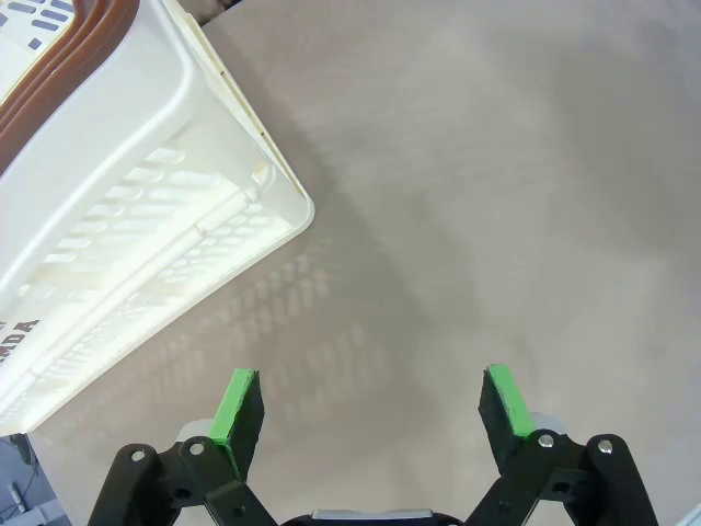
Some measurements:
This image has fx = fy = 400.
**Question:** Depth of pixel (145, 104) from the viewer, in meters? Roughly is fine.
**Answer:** 0.09 m

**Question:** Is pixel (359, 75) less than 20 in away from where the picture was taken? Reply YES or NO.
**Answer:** YES

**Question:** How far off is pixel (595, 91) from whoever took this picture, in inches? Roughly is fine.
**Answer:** 9 in

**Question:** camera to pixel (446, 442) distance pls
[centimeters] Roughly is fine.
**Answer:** 23 cm

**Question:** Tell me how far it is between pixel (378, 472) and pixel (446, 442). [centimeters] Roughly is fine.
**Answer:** 5 cm

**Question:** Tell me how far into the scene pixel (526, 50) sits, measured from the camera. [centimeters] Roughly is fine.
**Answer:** 25 cm

